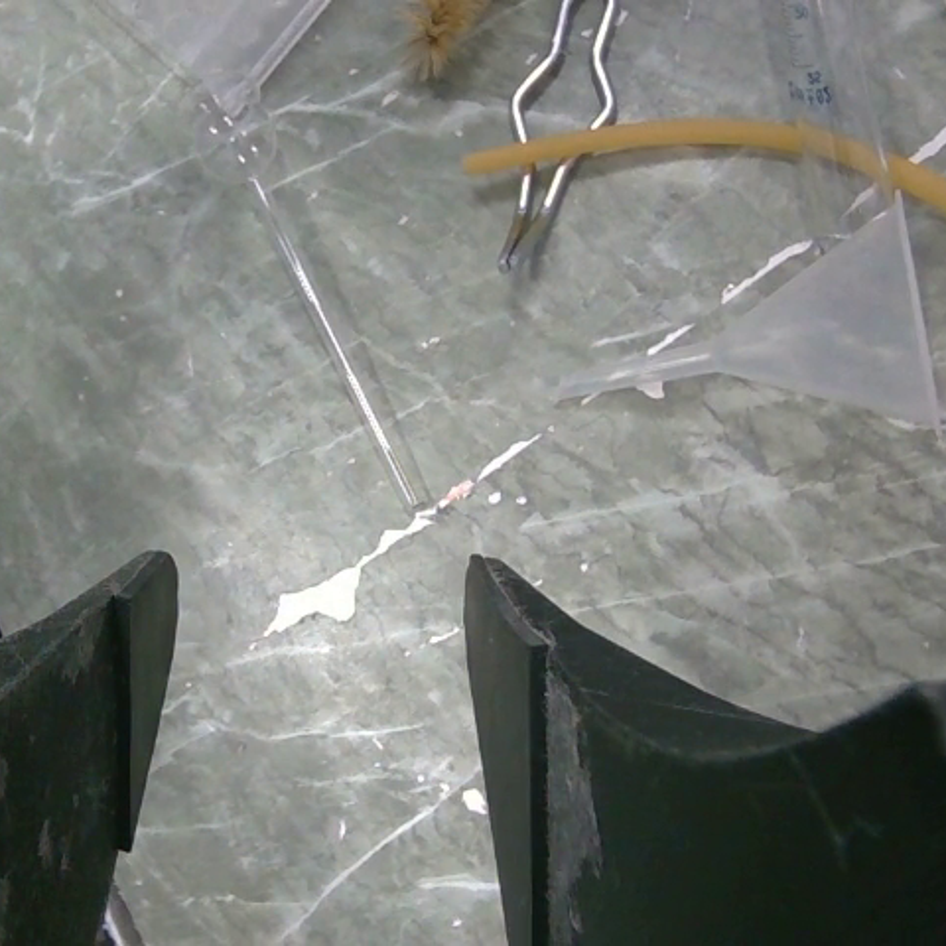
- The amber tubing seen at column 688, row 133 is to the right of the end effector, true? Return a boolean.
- True
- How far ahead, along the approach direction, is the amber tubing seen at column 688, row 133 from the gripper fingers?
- 6.8 in.
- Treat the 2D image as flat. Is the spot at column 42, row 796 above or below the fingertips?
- Below.
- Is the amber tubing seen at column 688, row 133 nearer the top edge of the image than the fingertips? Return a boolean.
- True.
